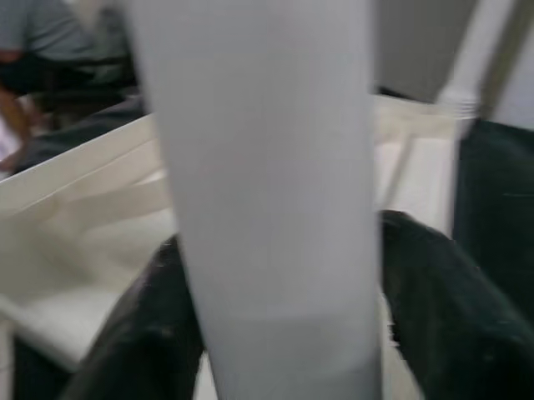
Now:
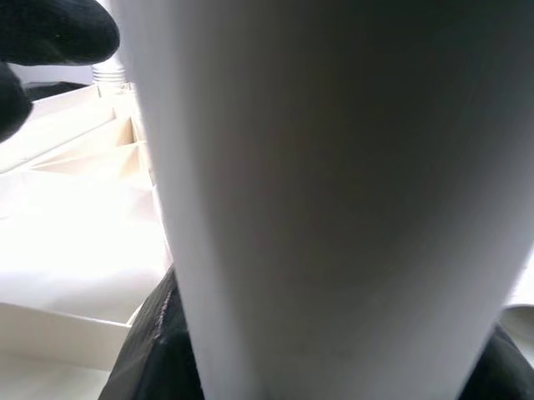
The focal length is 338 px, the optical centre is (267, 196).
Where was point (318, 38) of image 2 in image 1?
out of view
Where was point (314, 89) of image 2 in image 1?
out of view
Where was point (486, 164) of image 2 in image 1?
out of view
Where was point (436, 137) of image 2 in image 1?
out of view
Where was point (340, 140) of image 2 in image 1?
out of view
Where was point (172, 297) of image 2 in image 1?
on the gripper
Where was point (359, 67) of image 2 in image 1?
out of view
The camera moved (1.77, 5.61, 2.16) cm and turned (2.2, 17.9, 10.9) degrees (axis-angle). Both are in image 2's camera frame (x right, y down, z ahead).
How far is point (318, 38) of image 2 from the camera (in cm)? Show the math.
In image 1: out of view, so can't triangulate
Depth ≈ 3.9 cm
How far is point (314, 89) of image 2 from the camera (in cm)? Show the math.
In image 1: out of view, so can't triangulate
Depth ≈ 4.2 cm
